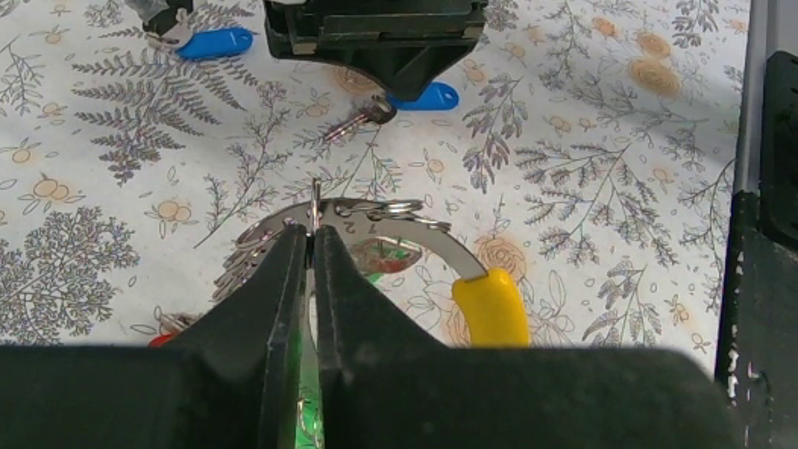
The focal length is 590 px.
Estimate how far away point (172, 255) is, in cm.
27.5
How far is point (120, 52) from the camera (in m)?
0.349
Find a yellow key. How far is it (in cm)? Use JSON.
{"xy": [493, 307], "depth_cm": 16.3}
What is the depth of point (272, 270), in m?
0.111
